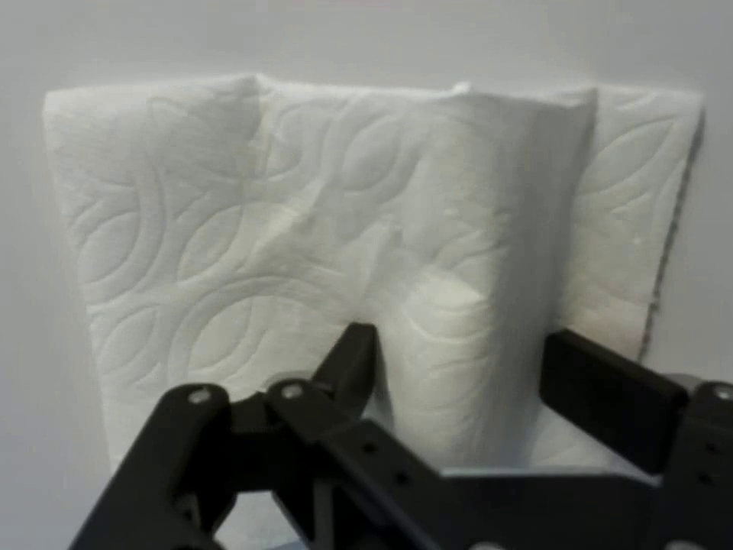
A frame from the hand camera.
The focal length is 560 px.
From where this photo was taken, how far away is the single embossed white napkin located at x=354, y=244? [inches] about 5.5 inches
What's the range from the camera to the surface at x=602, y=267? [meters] about 0.144 meters
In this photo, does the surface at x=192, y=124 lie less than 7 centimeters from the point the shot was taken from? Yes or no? no
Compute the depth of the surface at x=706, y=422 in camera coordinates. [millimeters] about 102 millimeters
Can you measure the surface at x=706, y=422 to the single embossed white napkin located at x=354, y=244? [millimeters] about 82 millimeters
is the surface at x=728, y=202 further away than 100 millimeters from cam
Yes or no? yes
